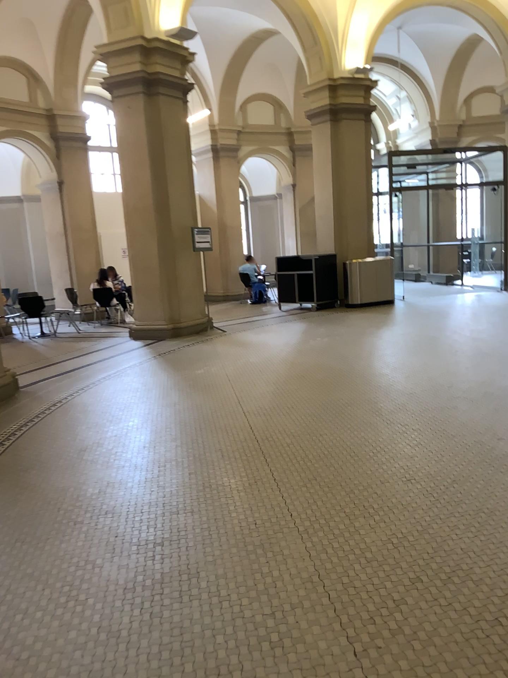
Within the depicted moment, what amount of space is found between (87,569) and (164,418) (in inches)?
87.2

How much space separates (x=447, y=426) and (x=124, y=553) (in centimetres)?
253

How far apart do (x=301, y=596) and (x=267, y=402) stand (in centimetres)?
276

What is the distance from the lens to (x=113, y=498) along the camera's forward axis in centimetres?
331

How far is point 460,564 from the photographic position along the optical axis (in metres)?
2.40

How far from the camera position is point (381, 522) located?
2.81m

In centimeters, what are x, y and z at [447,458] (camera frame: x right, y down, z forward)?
(121, 76, 354)

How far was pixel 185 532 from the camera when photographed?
9.32 feet

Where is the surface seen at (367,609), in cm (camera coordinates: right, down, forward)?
(43, 104, 215)

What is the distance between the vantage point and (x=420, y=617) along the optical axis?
2.09 m

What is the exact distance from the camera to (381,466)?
348 cm

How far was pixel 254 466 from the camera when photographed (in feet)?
11.9

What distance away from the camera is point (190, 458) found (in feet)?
12.6

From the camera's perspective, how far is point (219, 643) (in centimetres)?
203

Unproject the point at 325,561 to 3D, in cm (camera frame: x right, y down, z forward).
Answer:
(31, 99, 249)

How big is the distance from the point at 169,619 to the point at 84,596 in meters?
0.43
